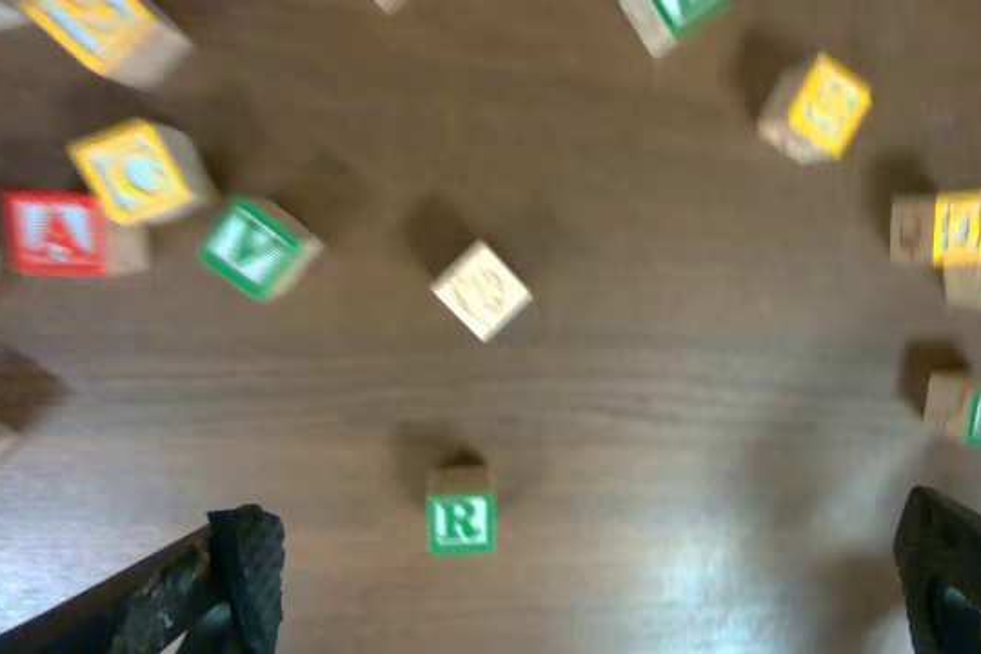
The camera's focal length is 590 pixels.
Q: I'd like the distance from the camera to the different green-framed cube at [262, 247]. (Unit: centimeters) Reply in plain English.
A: Looking through the camera, the different green-framed cube at [262, 247] is about 23.2 cm away.
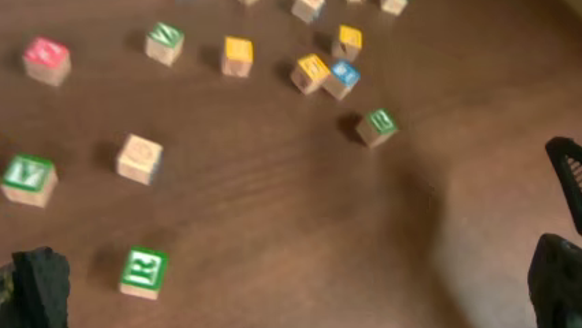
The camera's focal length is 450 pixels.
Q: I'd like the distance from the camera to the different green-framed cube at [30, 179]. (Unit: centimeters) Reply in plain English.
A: Looking through the camera, the different green-framed cube at [30, 179] is about 36.6 cm away.
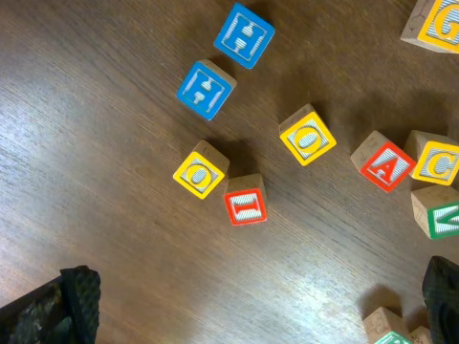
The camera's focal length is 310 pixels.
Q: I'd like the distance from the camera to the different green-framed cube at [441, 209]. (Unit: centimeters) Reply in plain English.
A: Looking through the camera, the different green-framed cube at [441, 209] is about 23.4 cm away.
